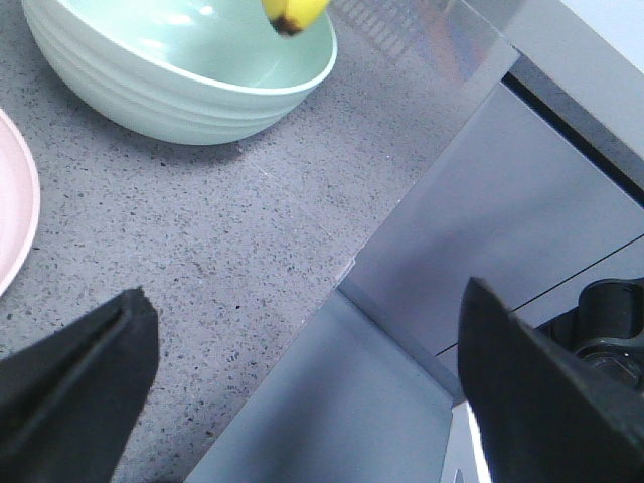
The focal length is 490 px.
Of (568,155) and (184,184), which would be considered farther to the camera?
(568,155)

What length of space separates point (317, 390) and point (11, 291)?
966 mm

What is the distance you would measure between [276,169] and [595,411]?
0.326m

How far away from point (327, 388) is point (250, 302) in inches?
35.77

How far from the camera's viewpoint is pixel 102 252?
0.272 m

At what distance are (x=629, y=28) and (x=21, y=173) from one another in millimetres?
917

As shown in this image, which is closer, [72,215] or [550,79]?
[72,215]

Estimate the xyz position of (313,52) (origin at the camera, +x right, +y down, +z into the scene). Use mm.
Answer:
(-7, -117, 349)

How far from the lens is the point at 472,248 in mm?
1053

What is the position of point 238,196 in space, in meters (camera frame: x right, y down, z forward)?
(-0.059, -0.016, 0.345)

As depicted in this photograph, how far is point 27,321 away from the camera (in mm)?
235

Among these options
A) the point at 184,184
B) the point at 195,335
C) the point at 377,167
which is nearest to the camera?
the point at 195,335

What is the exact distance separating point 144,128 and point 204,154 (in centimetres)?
6.8

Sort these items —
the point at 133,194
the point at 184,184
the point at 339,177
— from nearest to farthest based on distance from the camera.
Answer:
the point at 133,194 → the point at 184,184 → the point at 339,177

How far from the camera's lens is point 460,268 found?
1095 mm

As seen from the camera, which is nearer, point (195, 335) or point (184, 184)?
point (195, 335)

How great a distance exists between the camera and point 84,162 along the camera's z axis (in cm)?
29.9

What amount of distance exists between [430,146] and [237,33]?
0.230 m

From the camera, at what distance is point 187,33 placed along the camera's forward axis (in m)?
0.395

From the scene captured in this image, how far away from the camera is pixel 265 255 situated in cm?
32.7

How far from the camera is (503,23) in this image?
33.70 inches

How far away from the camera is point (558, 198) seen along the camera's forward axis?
90.6 centimetres

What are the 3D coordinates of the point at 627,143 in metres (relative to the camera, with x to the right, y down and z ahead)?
(0.514, -0.128, 0.840)
